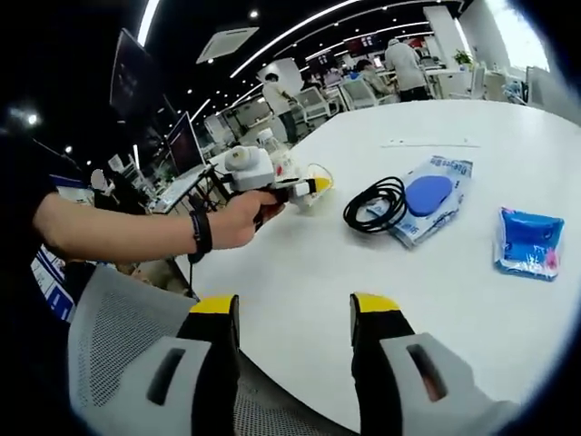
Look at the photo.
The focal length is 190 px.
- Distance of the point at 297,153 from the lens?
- 73.9 centimeters.
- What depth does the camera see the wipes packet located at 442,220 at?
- 21.2 centimeters.
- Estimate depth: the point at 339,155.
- 54.5 centimeters.
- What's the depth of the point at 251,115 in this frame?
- 483.3 centimeters.
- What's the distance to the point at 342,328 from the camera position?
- 18.4 centimeters.
